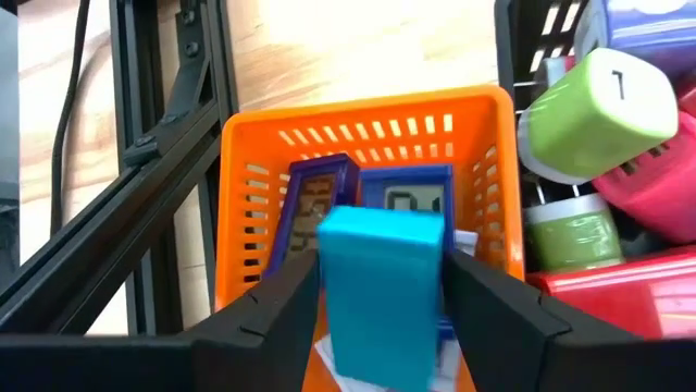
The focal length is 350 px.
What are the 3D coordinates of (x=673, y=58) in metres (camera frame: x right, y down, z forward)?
(0.099, -0.043, 0.107)

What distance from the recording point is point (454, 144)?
0.485 feet

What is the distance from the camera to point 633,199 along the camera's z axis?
0.113 metres

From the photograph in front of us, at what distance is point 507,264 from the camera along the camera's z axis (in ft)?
0.367

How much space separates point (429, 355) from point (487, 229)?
5.4 centimetres

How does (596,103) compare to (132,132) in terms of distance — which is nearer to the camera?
(596,103)

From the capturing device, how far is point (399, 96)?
0.130m

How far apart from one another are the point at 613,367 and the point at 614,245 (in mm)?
98

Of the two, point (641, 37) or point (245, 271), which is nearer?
point (641, 37)

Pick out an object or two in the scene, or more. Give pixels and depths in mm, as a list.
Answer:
- teal block [381, 272]: 99 mm
- orange tray [252, 163]: 161 mm

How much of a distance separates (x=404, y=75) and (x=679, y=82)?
0.373 ft

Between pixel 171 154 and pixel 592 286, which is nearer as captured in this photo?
pixel 592 286

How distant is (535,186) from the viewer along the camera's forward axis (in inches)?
5.49

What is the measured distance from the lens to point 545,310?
6.6cm

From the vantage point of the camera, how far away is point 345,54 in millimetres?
201

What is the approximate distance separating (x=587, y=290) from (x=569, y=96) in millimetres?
59

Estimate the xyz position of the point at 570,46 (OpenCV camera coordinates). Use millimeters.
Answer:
(88, -61, 139)

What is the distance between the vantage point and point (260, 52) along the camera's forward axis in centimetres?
21.8
